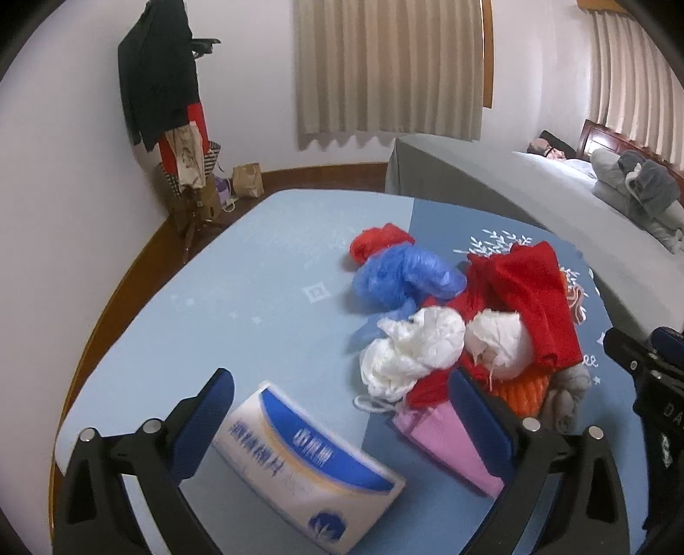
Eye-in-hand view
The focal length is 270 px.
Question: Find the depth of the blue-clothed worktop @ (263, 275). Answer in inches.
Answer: 11.3 inches

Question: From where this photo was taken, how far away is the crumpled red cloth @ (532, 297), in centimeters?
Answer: 14.6 centimeters

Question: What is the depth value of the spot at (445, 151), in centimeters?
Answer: 111.6 centimeters

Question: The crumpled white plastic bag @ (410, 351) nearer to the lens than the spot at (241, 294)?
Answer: Yes

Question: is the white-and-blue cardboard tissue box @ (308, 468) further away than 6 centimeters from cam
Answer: Yes

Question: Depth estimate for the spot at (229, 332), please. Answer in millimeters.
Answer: 221 millimeters

